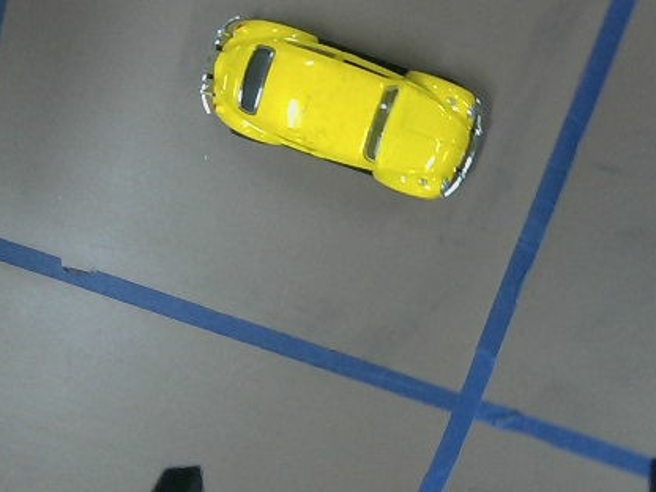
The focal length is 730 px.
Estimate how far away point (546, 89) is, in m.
0.306
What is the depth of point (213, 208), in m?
0.316
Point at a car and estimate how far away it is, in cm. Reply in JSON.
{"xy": [292, 89], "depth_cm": 27.9}
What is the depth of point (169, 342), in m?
0.326
